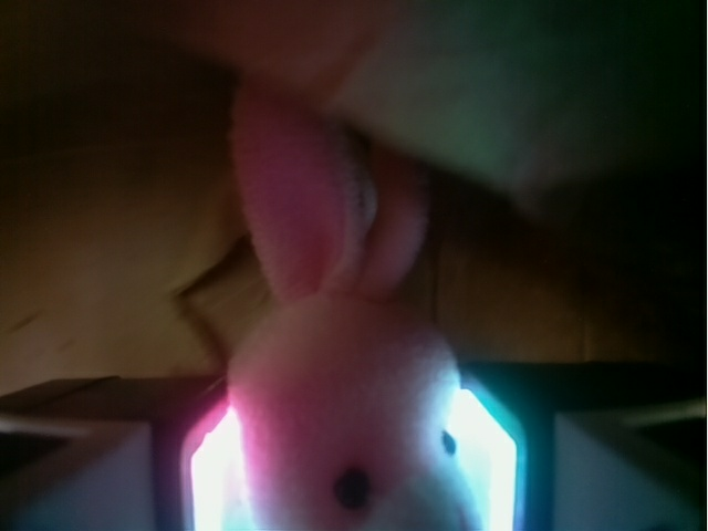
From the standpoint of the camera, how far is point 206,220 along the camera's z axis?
81 millimetres
